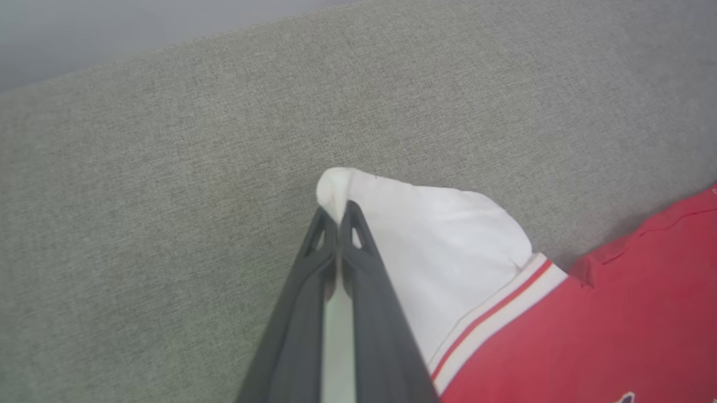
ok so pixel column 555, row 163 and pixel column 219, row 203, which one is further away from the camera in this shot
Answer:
Pixel column 555, row 163
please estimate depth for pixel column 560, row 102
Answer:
22.1 centimeters
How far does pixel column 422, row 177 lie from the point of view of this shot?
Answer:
18.6 centimeters
